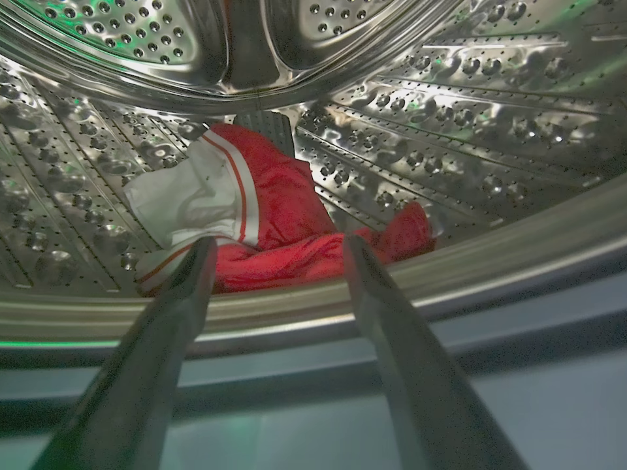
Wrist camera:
the surface at <475, 339> → the surface at <577, 271> length: 4.4 cm.
3D distance between the surface at <563, 285> and the surface at <370, 73>: 30.1 cm.
distance to the surface at <300, 102> minus distance to the surface at <475, 339>: 24.3 cm.
greater camera distance (the surface at <563, 285>, the surface at <388, 36>): The surface at <388, 36>.
camera depth of the surface at <370, 73>: 35.2 cm.
